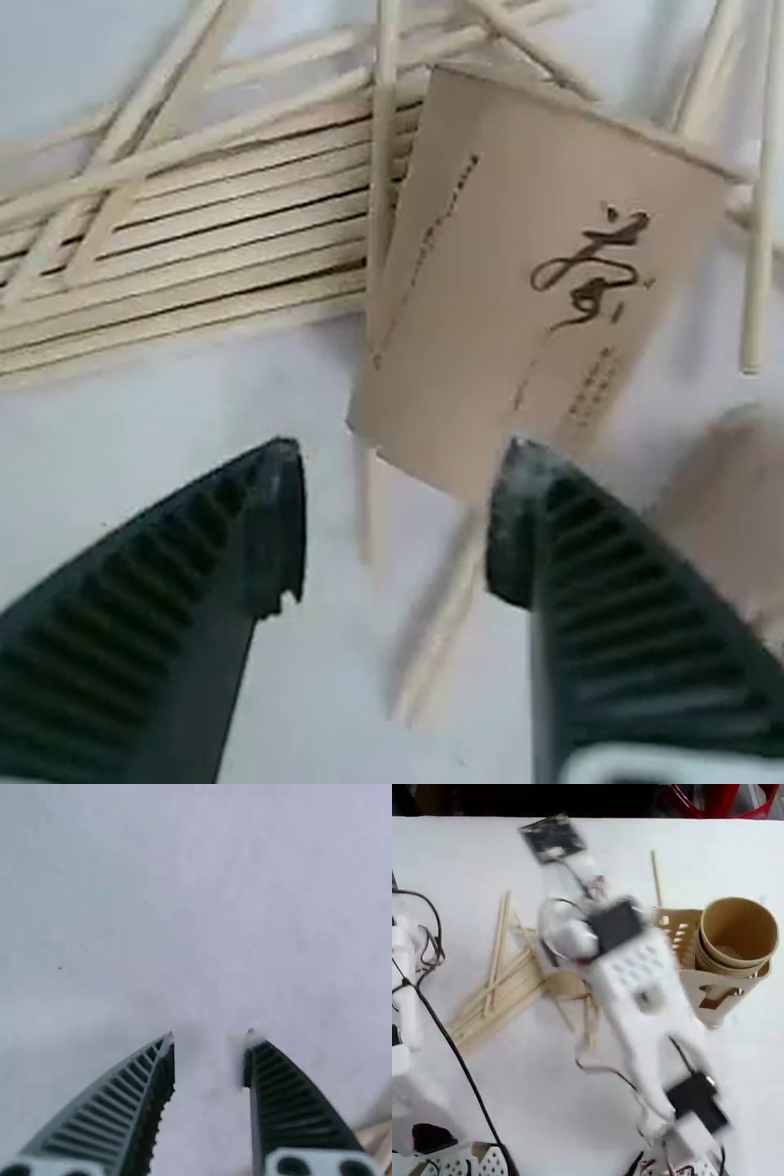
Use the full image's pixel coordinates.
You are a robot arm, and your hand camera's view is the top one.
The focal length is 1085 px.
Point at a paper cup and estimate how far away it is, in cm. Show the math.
Position in the image: (534, 298)
Edge pixels: (433, 486), (593, 111)
Span in pixels = √((593 - 433)² + (486 - 111)²) = 408 px
True span ≈ 8.1 cm
Distance = focal length · true span / span in pixels = 1085 · 8.1 / 408 = 21.5 cm
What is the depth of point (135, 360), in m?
0.279
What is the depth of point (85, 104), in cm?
28.1
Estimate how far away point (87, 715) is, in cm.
8.5
